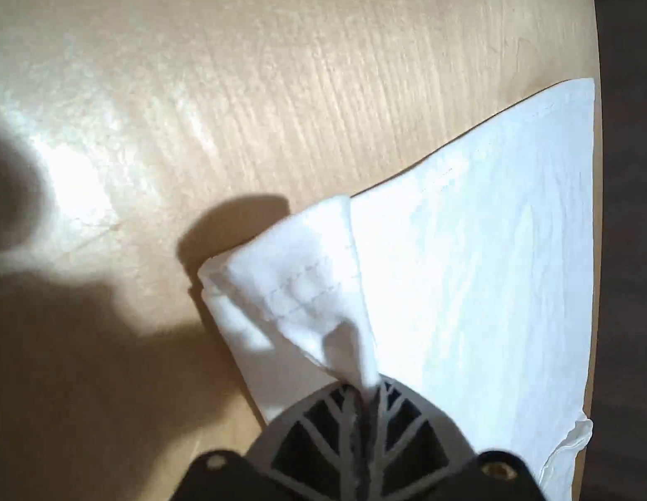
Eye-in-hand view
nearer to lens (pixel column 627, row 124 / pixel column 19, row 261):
pixel column 19, row 261
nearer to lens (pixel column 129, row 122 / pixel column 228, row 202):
pixel column 129, row 122
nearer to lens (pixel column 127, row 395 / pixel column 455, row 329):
pixel column 127, row 395
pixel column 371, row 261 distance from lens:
18.1 centimetres
